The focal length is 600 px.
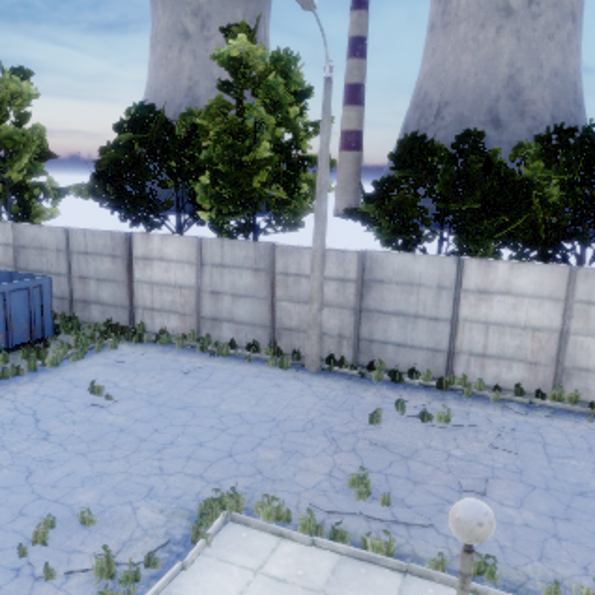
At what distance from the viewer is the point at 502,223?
20.6m

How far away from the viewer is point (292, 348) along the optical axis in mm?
19978

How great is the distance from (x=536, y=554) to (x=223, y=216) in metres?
14.9

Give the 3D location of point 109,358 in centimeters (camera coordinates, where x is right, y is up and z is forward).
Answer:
(-608, -198, 1877)

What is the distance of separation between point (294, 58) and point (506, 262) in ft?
35.5

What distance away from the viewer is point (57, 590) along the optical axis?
8.02m

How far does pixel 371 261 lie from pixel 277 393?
5.16 meters

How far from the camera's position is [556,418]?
620 inches

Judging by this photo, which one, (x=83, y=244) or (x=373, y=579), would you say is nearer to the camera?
(x=373, y=579)

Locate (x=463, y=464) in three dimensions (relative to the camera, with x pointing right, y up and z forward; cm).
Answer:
(344, -355, 1273)

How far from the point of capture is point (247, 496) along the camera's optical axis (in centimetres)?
1087

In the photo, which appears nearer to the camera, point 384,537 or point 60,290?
point 384,537

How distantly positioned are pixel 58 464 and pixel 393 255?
439 inches

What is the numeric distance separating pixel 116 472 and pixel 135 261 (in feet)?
38.2

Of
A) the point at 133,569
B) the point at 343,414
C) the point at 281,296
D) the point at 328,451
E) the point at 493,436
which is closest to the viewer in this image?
the point at 133,569

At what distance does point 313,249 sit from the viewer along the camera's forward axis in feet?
58.3

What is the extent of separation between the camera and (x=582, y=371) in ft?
55.4

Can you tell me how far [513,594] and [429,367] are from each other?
1000cm

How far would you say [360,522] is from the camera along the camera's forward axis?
33.6 feet

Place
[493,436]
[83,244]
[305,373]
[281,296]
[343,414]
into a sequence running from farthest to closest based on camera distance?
[83,244]
[281,296]
[305,373]
[343,414]
[493,436]

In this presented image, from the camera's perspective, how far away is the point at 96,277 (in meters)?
22.5

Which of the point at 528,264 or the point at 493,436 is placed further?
the point at 528,264

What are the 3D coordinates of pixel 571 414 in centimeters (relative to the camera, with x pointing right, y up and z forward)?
(712, -310, 1609)
